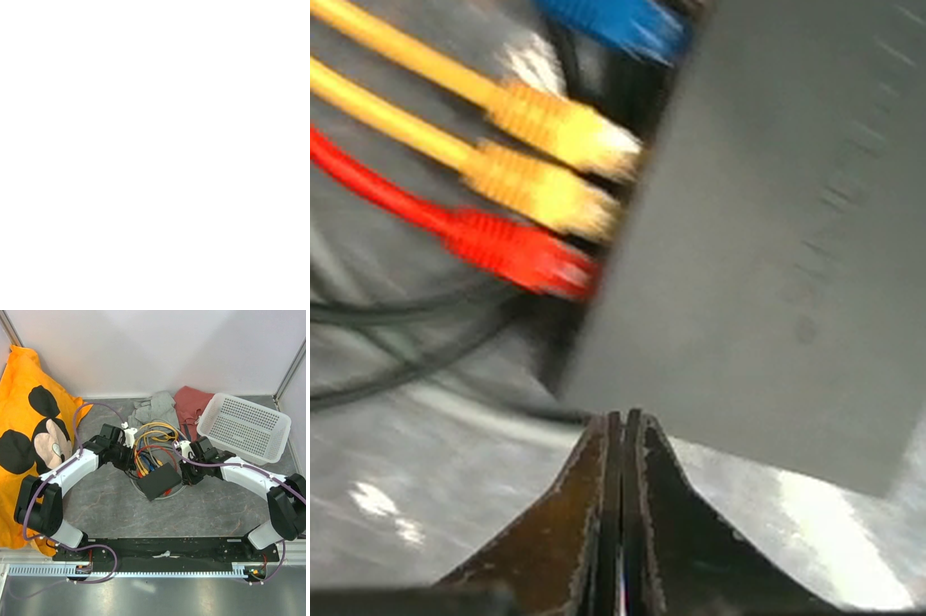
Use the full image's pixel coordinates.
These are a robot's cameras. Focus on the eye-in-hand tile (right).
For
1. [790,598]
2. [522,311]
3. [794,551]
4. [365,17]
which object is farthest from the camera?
[794,551]

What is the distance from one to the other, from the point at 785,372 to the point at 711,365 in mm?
21

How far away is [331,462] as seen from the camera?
21.7cm

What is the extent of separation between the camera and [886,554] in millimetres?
293

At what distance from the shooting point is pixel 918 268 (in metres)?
0.233

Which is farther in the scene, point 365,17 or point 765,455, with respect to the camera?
point 765,455

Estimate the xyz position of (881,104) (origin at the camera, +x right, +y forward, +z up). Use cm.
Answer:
(6.6, 21.8, 5.0)

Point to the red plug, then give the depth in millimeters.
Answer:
(524, 248), 199 millimeters

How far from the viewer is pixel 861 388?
23.3 centimetres

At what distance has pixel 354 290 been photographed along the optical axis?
208 mm

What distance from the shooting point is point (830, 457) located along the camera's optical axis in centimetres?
23.4

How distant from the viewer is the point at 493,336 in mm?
223

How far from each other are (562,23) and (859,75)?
0.239 ft

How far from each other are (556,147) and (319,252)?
0.194 feet

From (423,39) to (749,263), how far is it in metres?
0.092

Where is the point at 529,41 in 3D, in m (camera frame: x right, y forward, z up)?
(-0.021, 0.212, 0.063)

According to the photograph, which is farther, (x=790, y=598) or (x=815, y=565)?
(x=815, y=565)

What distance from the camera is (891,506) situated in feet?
0.946
